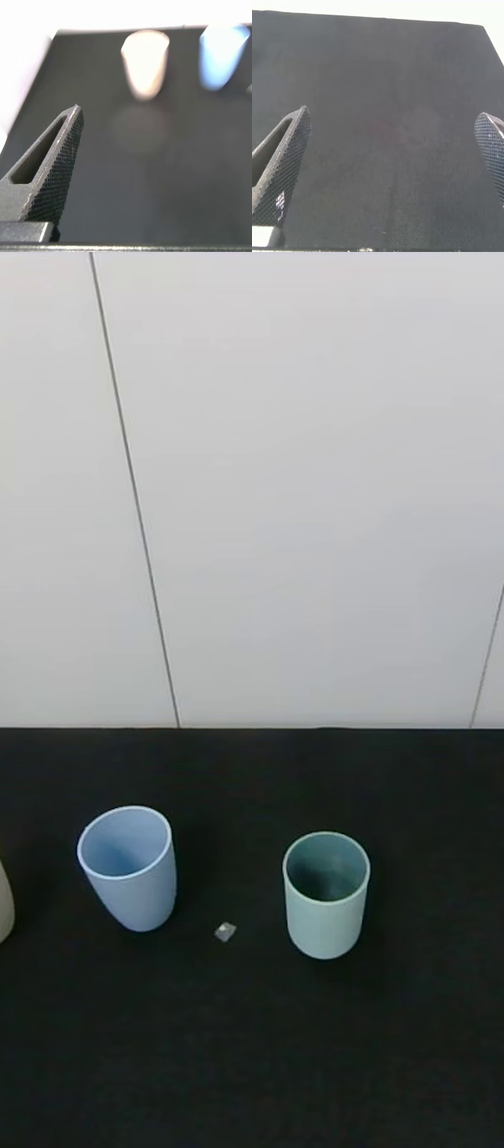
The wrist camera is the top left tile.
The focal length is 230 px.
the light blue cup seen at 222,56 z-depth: 16 in
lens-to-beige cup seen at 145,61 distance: 15 in
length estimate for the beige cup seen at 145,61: 5 in
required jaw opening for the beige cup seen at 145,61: 3 in
